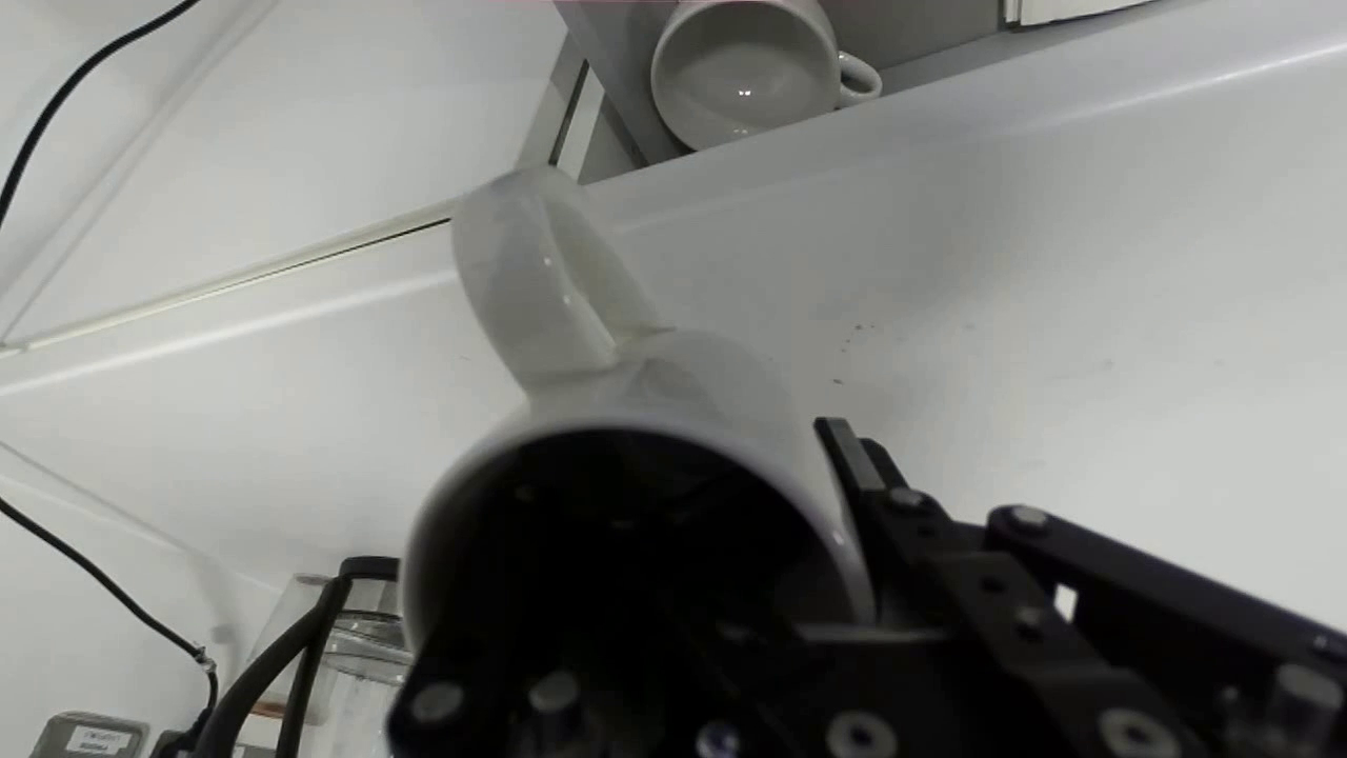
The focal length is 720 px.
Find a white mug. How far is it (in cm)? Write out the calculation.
Pixel: (750, 66)
Opposite edges: (652, 86), (834, 33)
Size in pixels = √((834 - 652)² + (86 - 33)²) = 190 px
Physical size ≈ 9.6 cm
Distance = focal length · physical size / size in pixels = 720 · 9.6 / 190 = 36.4 cm
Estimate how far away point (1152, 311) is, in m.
0.27
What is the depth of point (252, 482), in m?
0.56
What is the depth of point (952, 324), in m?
0.29
